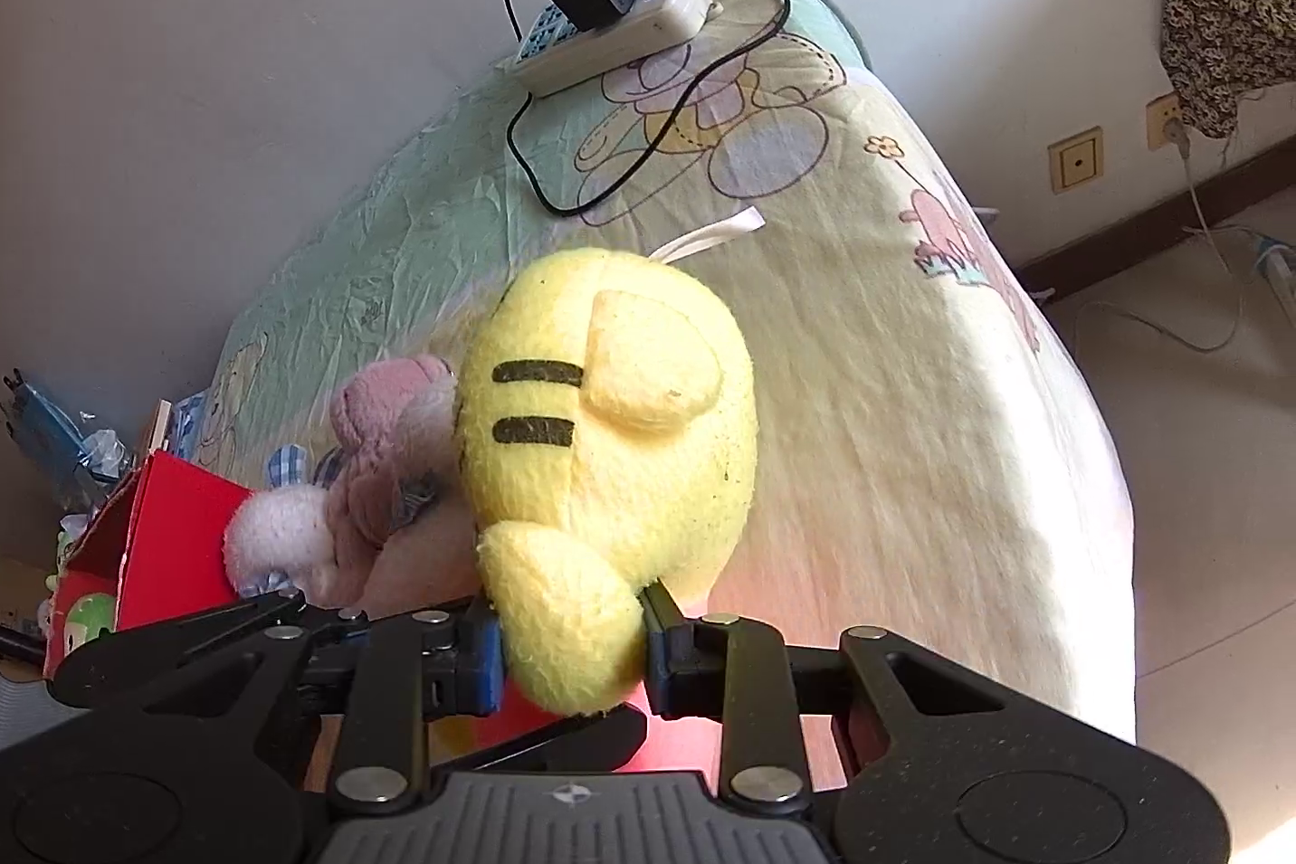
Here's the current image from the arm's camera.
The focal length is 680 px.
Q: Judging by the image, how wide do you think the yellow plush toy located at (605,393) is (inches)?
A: About 2.3 inches.
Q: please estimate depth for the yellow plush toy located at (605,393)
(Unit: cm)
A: About 11.9 centimetres.
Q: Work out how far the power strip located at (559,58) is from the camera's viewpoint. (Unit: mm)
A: About 431 millimetres.
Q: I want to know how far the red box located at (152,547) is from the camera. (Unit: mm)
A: About 324 millimetres.
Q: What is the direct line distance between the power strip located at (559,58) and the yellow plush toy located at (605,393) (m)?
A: About 0.402 metres.
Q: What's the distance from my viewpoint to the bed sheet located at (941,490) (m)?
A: About 0.187 metres.
